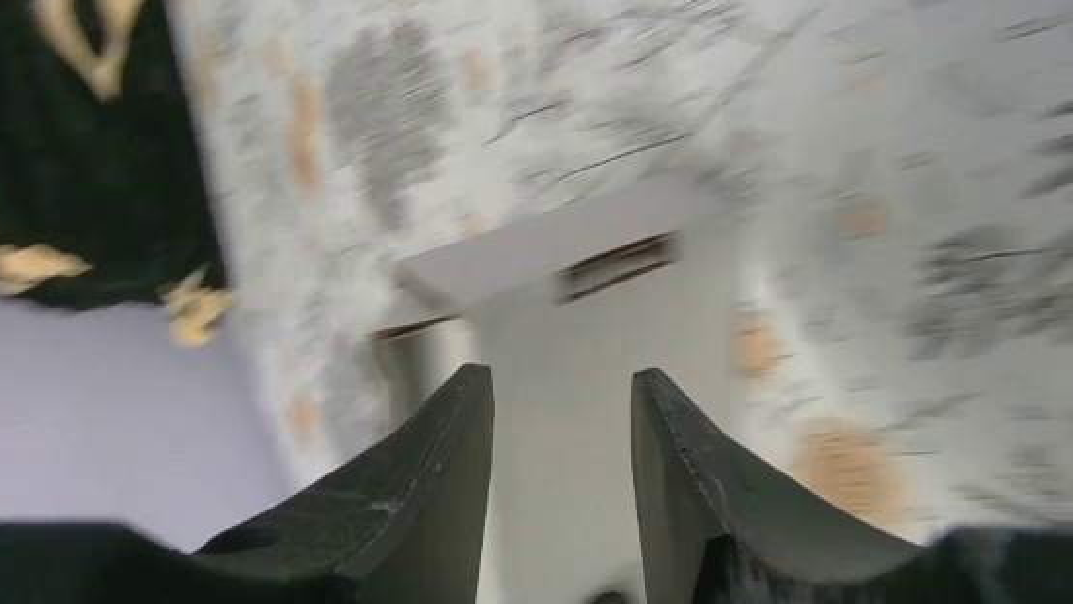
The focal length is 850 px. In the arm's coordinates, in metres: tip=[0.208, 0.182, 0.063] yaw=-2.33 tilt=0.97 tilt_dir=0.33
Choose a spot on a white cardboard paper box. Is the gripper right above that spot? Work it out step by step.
White cardboard paper box: pixel (585, 295)
Spot straight below the gripper: (805, 280)
Error right in the picture: about -0.017 m
Error up in the picture: about 0.005 m
Picture right, in the arm's axes = (cos(yaw), sin(yaw)) = (cos(-2.33), sin(-2.33)) = (-0.688, -0.725)
Picture up, in the arm's axes = (-sin(yaw), cos(yaw)) = (0.725, -0.688)
Move = error right * picture right + error up * picture up = -0.017 * (-0.688, -0.725) + 0.005 * (0.725, -0.688) = (0.015, 0.009) m
Goal = tip + move = (0.208, 0.182) + (0.015, 0.009) = (0.223, 0.191) m
Distance to move = sqrt(0.015^2 + 0.009^2) = 0.017 m
Lined up (within 0.02 m)? 0.017 < 0.02, so yes
